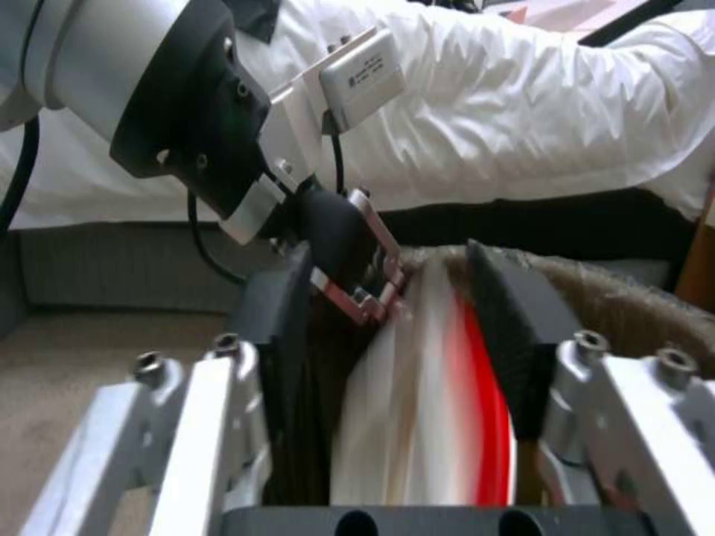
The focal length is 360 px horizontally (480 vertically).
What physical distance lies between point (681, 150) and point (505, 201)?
0.353 m

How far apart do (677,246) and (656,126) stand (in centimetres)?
31.4

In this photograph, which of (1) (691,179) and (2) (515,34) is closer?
(2) (515,34)

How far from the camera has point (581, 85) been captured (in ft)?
2.211

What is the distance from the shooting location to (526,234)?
0.801m

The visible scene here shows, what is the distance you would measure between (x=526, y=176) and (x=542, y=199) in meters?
0.093

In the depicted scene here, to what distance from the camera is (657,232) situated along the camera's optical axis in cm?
87.0

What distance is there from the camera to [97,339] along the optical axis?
682 millimetres

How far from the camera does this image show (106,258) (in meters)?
0.717

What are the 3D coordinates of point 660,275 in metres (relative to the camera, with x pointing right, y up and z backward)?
(0.757, -0.008, -0.903)

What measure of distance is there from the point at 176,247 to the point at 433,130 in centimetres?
52.8

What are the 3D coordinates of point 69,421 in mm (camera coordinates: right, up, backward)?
(-425, -167, -531)

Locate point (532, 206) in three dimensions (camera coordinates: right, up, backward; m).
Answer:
(0.376, 0.104, -0.780)

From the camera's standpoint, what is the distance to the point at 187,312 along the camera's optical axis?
78.4cm

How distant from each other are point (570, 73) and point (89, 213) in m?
0.879

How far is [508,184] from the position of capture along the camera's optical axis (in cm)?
72.1

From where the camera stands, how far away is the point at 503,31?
25.38 inches

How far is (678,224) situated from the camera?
87.1 cm

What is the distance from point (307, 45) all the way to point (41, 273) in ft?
2.058
